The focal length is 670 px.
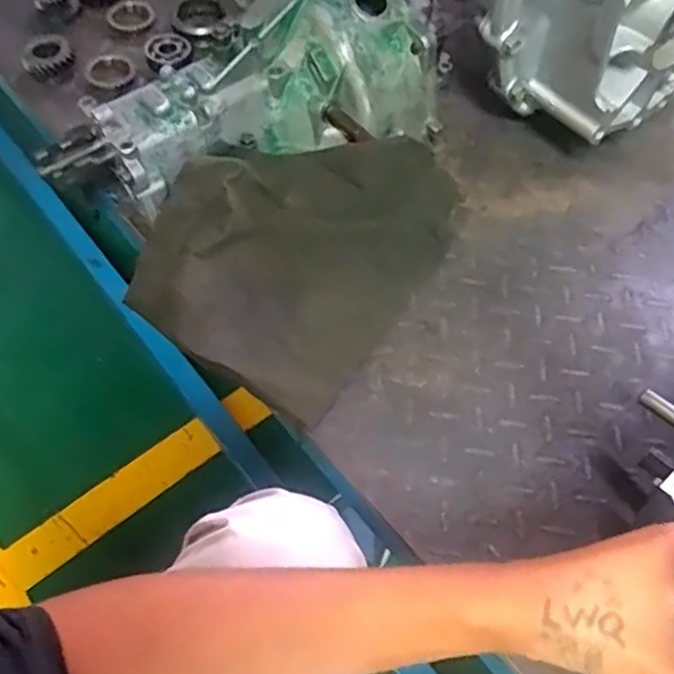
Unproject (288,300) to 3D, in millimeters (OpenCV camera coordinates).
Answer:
(-42, -31, 577)

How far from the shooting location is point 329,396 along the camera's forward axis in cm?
54.6

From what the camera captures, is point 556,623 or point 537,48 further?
point 537,48

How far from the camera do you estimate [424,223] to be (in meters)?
0.633

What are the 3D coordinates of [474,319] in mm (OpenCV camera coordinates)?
(122, -15, 597)

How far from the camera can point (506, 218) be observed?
2.169 feet

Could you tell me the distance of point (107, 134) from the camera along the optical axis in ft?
1.929

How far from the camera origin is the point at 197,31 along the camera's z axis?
80.7 cm

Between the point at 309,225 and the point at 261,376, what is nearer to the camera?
the point at 261,376

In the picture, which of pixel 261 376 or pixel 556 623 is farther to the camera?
pixel 261 376

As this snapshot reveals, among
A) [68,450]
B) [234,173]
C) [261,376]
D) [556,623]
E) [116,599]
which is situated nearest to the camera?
[556,623]

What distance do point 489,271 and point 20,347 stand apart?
1.120 meters

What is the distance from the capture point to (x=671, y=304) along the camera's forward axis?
61.8 centimetres

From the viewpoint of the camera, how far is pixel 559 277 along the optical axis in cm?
62.3

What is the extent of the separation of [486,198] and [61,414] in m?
1.025

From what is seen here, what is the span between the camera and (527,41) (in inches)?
24.53

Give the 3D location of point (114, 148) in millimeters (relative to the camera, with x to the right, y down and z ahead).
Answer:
(-203, -171, 607)

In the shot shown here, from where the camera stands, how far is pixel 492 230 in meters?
0.653

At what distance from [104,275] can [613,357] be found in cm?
85.7

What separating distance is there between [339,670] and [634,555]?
15.8 cm

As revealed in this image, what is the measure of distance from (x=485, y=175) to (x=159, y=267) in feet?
1.117

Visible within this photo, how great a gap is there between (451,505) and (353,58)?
40.7 cm

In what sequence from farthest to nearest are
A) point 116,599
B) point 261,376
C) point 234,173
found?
point 234,173 → point 261,376 → point 116,599
